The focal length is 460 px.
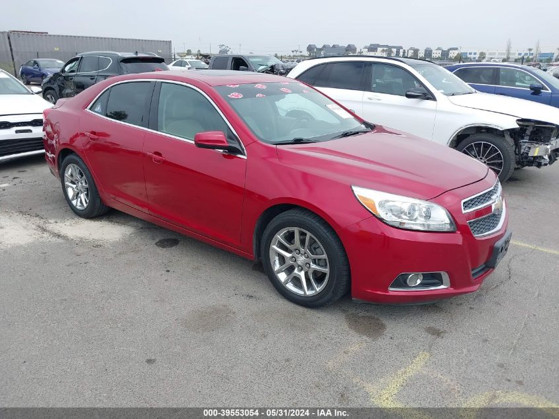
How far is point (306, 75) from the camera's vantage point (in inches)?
314

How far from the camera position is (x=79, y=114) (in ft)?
15.8

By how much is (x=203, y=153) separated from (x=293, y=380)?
190 cm

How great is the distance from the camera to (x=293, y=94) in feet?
13.9

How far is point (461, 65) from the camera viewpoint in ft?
36.2

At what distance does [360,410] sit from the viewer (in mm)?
2426

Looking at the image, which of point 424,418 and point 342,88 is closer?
point 424,418

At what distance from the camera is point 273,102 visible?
3980 mm

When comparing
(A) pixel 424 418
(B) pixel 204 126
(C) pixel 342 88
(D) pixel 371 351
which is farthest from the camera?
(C) pixel 342 88

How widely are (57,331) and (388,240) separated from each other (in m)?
2.26

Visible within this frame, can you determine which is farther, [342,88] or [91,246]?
[342,88]

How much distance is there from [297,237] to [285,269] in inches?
13.6

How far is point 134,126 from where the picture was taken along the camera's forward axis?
13.9 ft

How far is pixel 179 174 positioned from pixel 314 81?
471cm

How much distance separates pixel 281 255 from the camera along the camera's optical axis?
343 centimetres

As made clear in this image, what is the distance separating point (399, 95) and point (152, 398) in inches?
232

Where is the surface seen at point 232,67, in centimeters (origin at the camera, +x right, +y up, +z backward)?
(-149, 445, -1436)

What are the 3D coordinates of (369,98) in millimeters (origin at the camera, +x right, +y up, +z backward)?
(1440, 1773, -7286)

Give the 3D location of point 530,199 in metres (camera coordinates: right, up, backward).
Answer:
(3.36, 0.13, -6.11)

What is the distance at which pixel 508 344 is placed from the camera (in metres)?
2.97

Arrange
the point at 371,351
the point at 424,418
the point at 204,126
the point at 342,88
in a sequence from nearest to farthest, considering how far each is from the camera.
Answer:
the point at 424,418
the point at 371,351
the point at 204,126
the point at 342,88

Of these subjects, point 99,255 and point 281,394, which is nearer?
point 281,394

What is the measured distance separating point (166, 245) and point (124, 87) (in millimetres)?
1621
